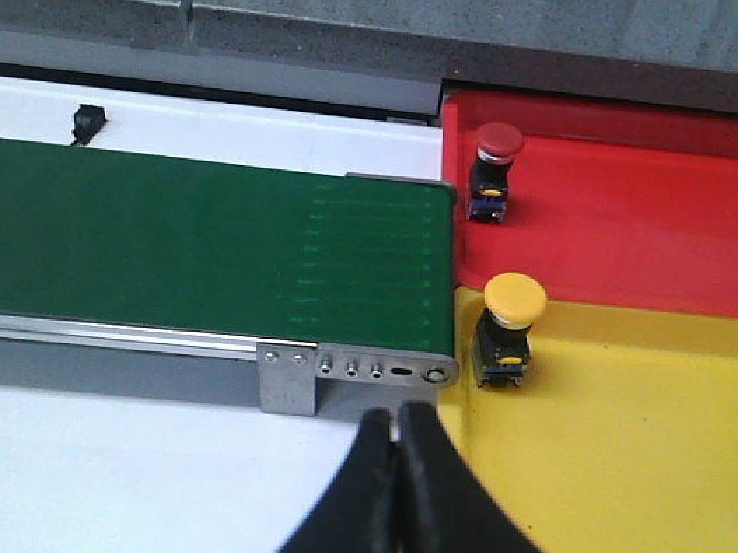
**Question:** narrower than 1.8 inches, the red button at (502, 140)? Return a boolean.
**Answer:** true

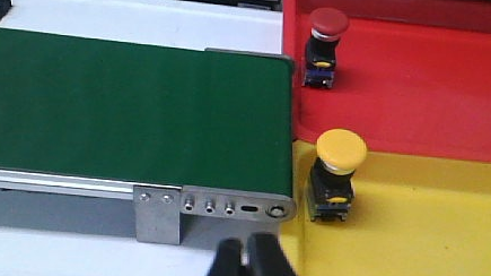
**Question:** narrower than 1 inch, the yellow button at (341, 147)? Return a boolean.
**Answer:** false

